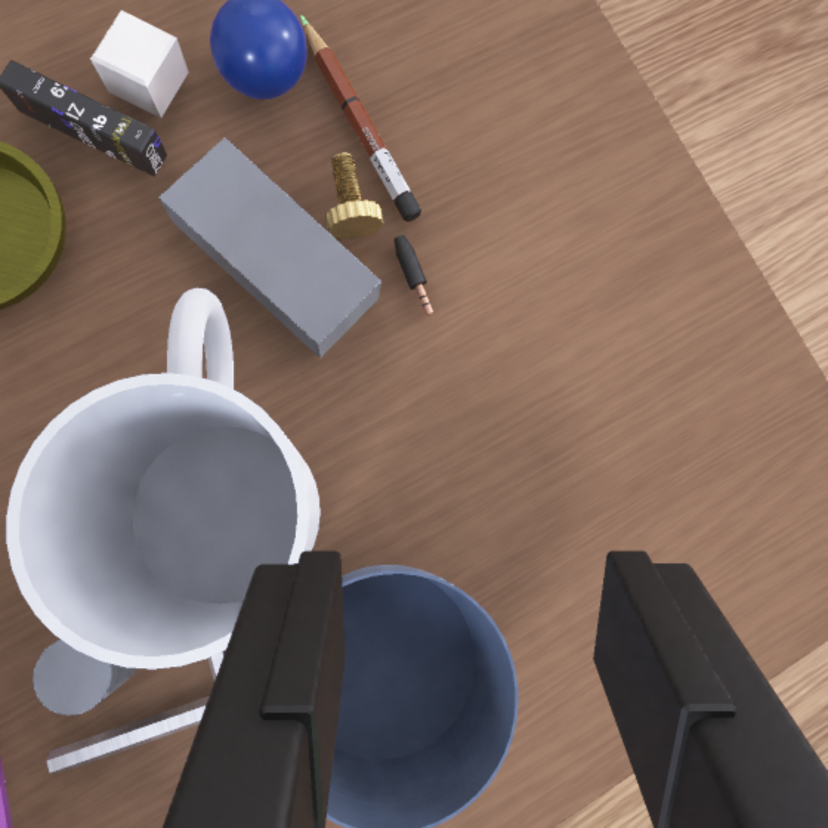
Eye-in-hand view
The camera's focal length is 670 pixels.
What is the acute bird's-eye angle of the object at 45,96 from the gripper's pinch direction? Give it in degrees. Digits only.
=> 25
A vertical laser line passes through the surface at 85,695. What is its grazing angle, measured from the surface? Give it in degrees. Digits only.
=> 90
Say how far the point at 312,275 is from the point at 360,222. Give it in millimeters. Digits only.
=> 33
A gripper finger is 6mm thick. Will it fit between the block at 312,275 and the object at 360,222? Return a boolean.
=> False
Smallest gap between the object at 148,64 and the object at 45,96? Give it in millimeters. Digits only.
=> 14
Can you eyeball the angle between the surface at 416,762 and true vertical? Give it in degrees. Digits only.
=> 7
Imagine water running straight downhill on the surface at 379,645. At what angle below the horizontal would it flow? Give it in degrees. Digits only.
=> 0
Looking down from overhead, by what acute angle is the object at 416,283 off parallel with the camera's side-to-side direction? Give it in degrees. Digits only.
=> 68
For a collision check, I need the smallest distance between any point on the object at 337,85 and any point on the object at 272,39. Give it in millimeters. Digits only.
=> 8
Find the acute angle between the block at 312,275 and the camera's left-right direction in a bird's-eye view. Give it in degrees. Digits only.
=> 42
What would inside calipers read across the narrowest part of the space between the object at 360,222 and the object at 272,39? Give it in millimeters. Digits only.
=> 35
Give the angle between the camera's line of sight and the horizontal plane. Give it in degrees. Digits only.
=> 80
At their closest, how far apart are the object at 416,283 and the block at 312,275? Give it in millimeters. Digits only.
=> 14
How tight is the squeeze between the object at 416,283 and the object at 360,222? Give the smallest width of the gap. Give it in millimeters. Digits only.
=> 7
